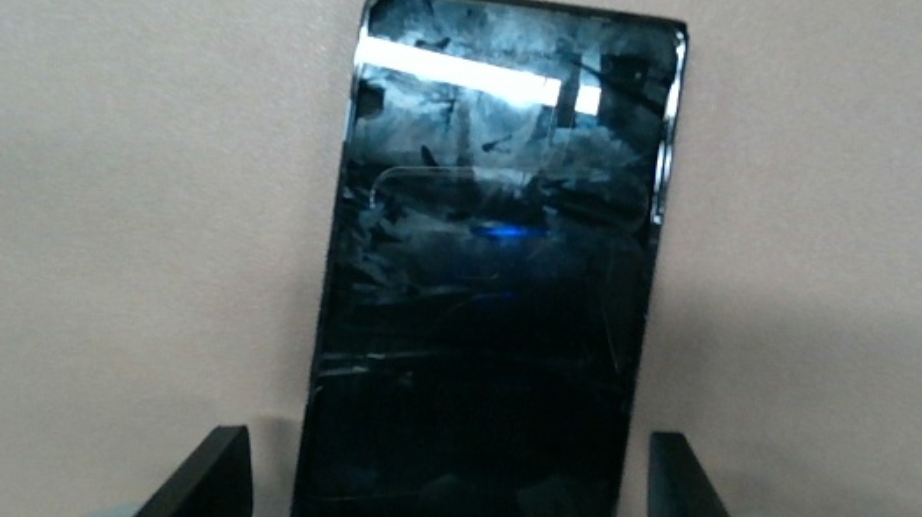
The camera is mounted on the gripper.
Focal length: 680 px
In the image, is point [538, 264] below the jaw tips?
no

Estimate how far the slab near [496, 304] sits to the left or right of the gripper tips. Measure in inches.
right: 0.4

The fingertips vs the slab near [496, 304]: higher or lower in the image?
lower

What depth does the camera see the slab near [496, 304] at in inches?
5.7

